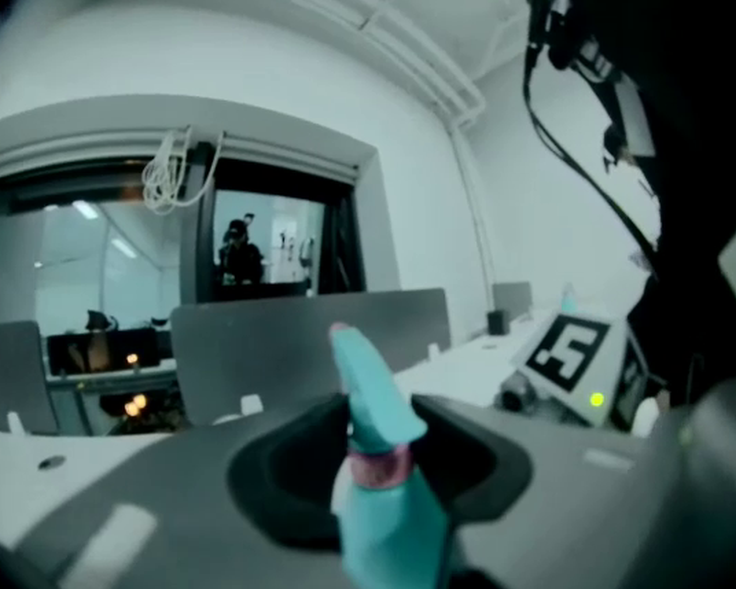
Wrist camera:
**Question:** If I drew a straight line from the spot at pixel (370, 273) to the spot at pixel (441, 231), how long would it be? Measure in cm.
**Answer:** 53.1

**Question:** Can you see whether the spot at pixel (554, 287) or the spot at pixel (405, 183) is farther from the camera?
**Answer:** spot at pixel (554, 287)

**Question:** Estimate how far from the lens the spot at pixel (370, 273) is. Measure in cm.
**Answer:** 103.6

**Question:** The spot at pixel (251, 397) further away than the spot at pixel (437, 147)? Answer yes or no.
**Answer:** no

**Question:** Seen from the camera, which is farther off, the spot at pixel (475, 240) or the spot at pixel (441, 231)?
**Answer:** spot at pixel (475, 240)

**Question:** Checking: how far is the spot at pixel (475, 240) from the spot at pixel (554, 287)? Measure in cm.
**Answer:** 76.0

